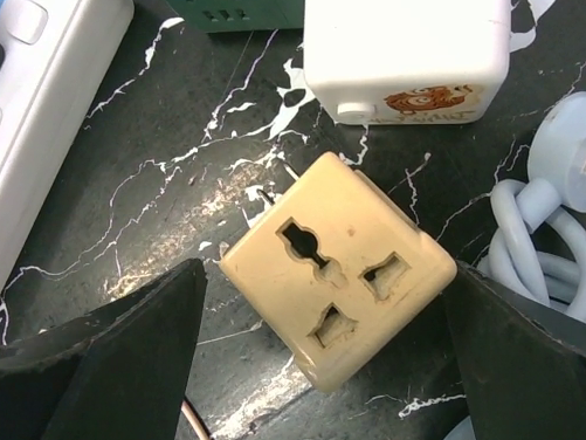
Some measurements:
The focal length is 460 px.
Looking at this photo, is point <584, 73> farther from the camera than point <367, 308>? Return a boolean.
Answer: true
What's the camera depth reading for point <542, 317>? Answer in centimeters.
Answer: about 9.0 centimetres
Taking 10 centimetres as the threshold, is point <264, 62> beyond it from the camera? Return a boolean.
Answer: true
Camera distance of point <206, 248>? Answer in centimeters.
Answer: about 19.3 centimetres
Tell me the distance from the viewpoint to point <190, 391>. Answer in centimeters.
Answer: about 19.4 centimetres
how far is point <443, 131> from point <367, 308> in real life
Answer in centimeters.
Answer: about 8.9 centimetres
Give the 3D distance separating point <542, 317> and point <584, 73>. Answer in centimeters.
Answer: about 11.4 centimetres
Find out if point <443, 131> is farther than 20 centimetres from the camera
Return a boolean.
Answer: false
